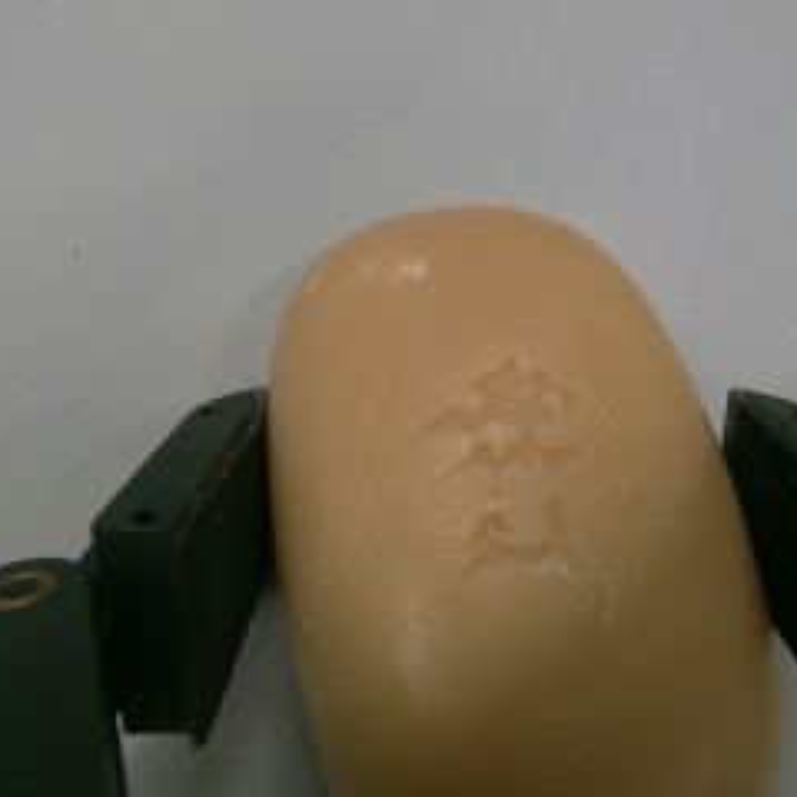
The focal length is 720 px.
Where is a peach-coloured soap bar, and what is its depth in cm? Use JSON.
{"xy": [523, 579], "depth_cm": 7.0}
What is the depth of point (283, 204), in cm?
12.5
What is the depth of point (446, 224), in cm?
9.4
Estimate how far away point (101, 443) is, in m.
0.11
